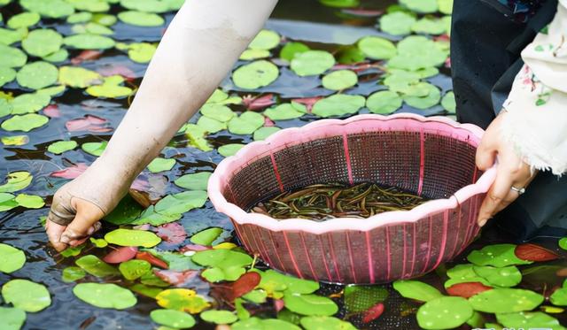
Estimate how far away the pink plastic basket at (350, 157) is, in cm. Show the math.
Opposite edges: (207, 182), (493, 182)
Actual span: about 35.4 cm
Span in pixels = 493 - 207 = 286 px
Focal length: about 2770 px
Distance = focal length * actual span / span in pixels = 2770 * 35.4 / 286 = 342.9 cm
